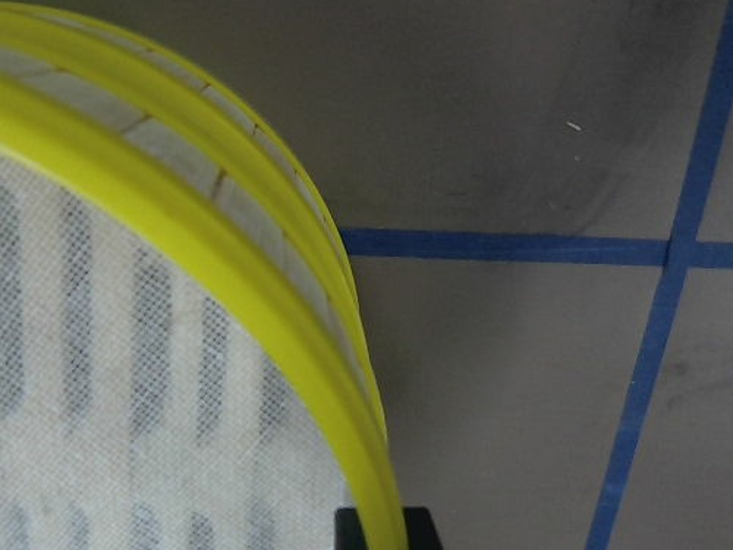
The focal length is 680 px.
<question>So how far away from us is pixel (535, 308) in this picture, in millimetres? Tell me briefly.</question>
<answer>The depth of pixel (535, 308) is 251 millimetres.</answer>
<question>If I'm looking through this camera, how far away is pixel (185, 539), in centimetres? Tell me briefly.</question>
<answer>The distance between the lens and pixel (185, 539) is 15.4 centimetres.</answer>
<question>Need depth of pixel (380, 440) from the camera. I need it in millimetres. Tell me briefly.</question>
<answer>Looking through the camera, pixel (380, 440) is about 119 millimetres away.</answer>
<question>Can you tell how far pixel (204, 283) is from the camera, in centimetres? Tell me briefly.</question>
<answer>Relative to the camera, pixel (204, 283) sits at a depth of 9.8 centimetres.</answer>
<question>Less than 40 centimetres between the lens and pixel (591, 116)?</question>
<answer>Yep</answer>
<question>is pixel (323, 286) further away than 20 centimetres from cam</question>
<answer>Nope</answer>
